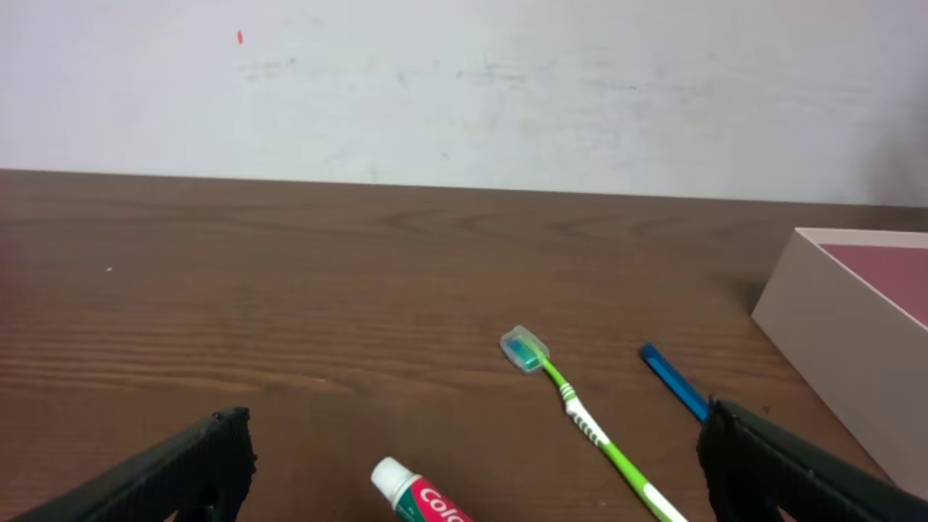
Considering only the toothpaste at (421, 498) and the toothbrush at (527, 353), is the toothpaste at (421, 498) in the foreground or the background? The foreground
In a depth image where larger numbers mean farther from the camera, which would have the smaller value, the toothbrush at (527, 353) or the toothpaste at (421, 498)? The toothpaste
